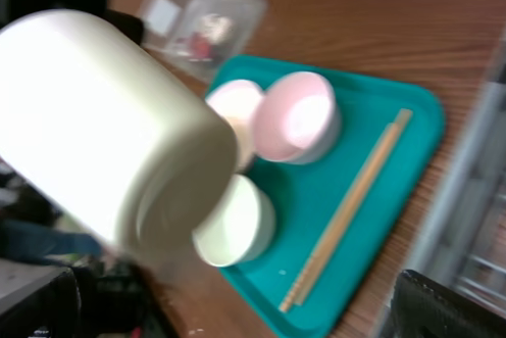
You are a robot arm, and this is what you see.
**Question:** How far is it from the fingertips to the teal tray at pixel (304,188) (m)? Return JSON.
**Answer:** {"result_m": 0.328}

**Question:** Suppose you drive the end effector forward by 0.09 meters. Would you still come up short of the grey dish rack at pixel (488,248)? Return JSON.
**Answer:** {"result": true}

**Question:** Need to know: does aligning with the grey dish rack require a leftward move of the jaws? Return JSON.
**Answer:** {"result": false}

